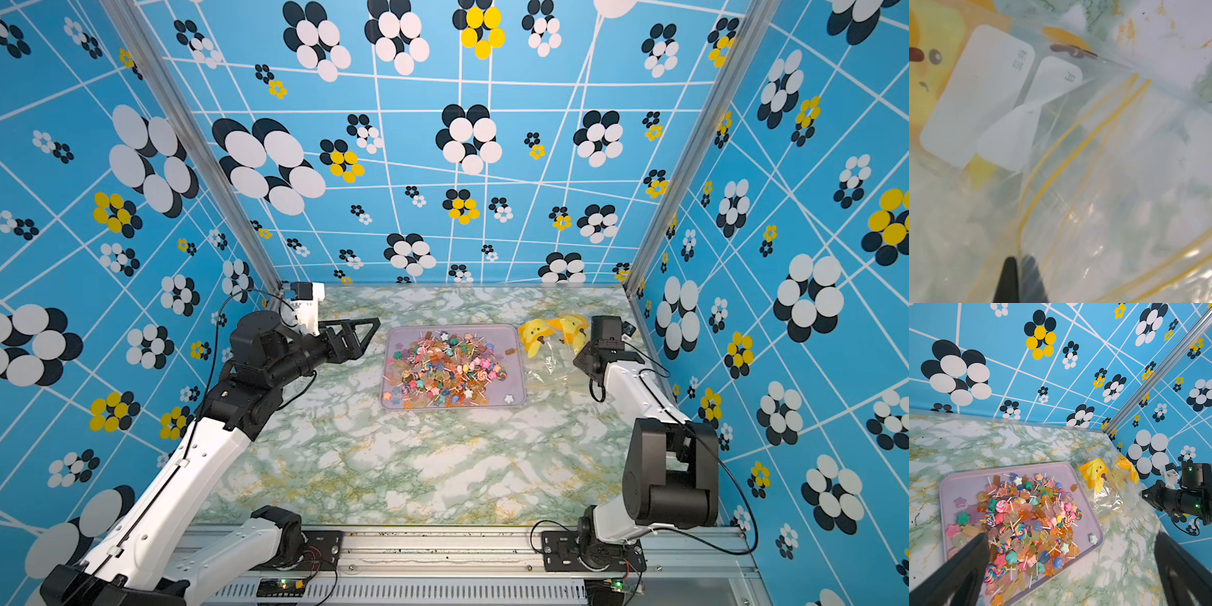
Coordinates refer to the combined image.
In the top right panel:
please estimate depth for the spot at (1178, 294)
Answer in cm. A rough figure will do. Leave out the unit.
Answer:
19
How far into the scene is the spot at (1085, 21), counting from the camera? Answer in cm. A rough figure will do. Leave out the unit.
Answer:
20
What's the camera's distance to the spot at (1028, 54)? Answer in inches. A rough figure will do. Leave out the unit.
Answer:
7
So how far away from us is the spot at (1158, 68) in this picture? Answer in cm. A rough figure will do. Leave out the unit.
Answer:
20
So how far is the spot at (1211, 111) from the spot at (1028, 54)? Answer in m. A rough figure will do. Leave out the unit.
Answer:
0.12
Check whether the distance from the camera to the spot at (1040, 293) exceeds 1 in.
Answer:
yes
